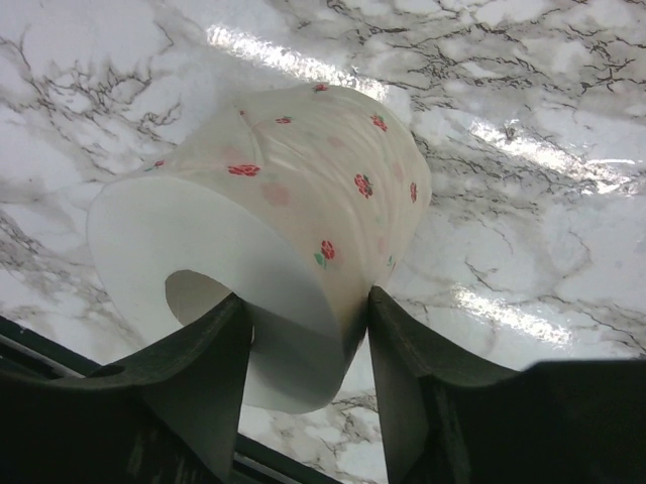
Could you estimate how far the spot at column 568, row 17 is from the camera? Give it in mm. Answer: 202
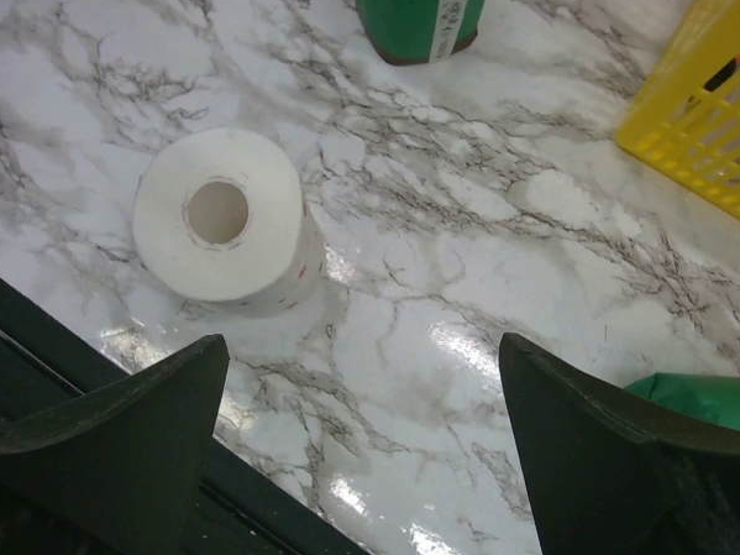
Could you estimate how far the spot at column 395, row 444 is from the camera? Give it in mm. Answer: 387
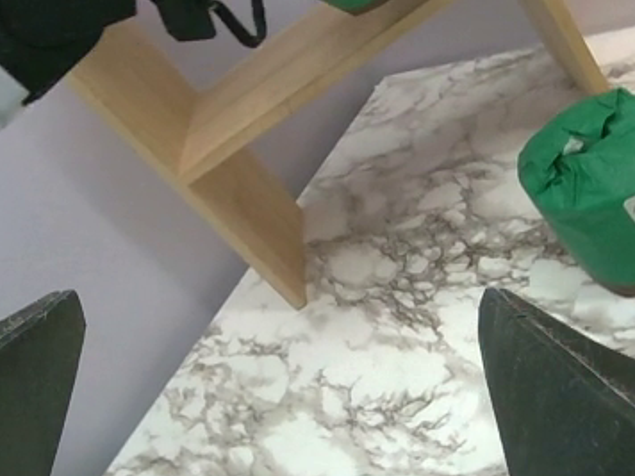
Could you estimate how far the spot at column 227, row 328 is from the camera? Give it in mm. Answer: 872
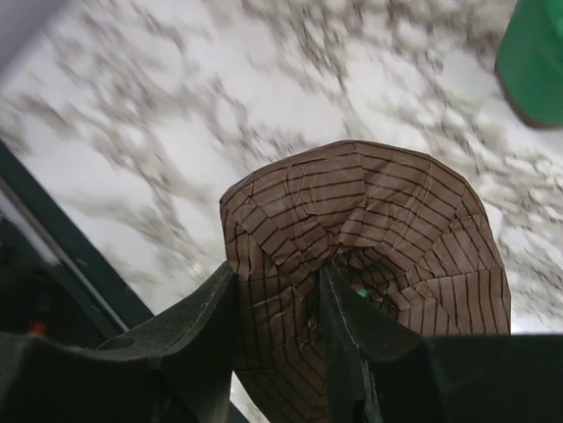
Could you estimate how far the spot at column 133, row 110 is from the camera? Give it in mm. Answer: 473
